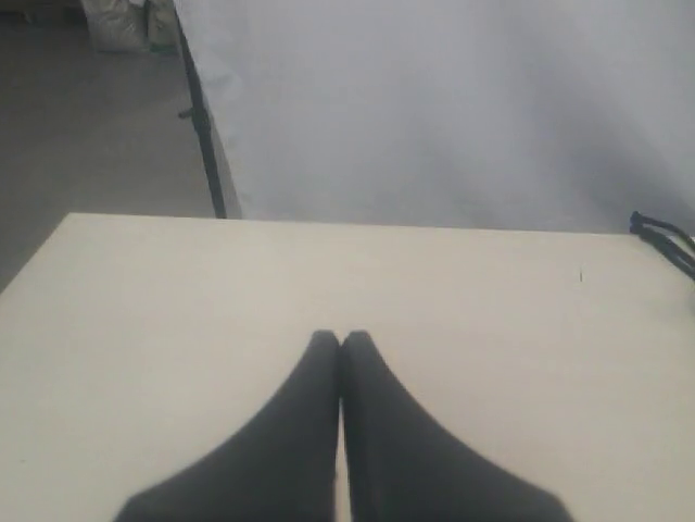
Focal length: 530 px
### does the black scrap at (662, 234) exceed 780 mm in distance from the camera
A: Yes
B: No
B

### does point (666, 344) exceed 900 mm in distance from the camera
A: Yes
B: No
B

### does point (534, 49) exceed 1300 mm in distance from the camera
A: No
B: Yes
A

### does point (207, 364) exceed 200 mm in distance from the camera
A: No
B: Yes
B

